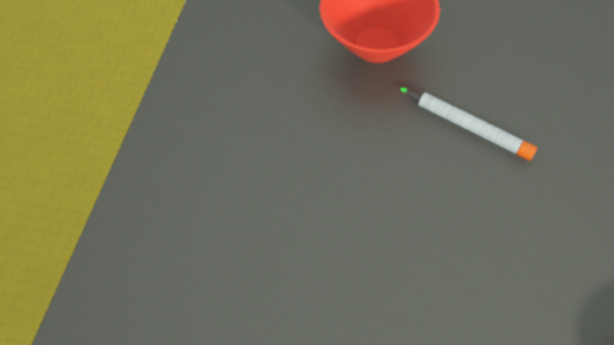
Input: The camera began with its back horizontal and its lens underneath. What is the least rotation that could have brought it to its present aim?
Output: 28°.
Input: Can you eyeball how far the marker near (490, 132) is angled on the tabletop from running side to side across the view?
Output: 35°.
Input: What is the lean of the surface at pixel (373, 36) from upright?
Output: 90°.
